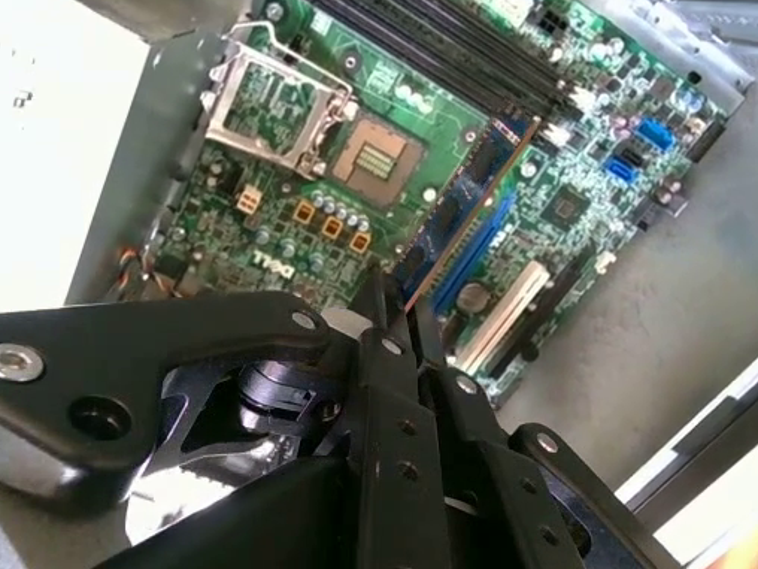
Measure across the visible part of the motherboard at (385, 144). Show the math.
Actual span ≈ 25.3 cm
Edges: (210, 91), (649, 226)
Apparent span = sqrt((649 - 210)^2 + (226 - 91)^2) = 459 px
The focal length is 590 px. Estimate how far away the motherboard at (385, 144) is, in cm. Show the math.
Distance = focal length * actual span / apparent span = 590 * 25.3 / 459 = 32.5 cm
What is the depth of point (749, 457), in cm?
23.3
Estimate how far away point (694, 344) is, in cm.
28.4
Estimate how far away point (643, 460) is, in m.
0.281
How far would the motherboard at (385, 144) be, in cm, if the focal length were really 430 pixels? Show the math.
Distance = focal length * actual span / apparent span = 430 * 25.3 / 459 = 23.7 cm
